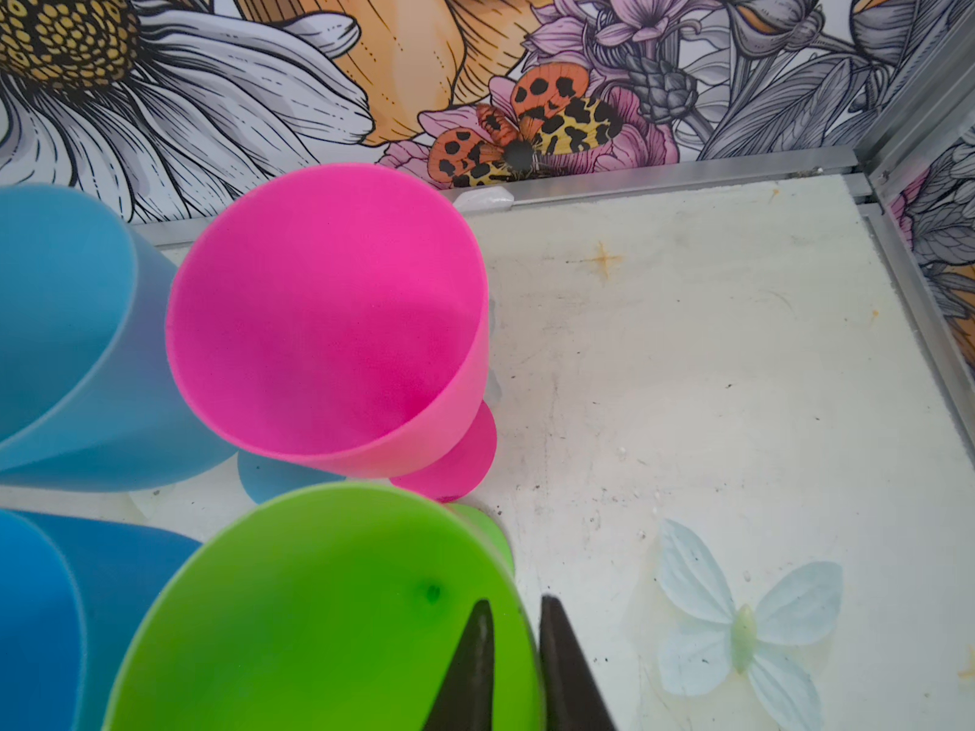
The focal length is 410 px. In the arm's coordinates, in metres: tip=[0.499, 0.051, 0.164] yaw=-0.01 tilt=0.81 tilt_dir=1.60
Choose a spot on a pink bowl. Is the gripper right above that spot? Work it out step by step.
Pink bowl: pixel (264, 328)
Spot straight below the gripper: (510, 621)
Error right in the image: about -0.081 m
Error up in the image: about 0.078 m
Image right, in the arm's axes = (cos(yaw), sin(yaw)) = (cos(-0.01), sin(-0.01)) = (1.000, -0.010)
Image up, in the arm's axes = (-sin(yaw), cos(yaw)) = (0.010, 1.000)
Move = error right * image right + error up * image up = -0.081 * (1.000, -0.010) + 0.078 * (0.010, 1.000) = (-0.080, 0.079) m
New position = tip + move = (0.499, 0.051) + (-0.080, 0.079) = (0.419, 0.130) m
Distance to move = sqrt((-0.080)^2 + 0.079^2) = 0.112 m
Lined up (within 0.02 m)? 0.112 >= 0.02, so no
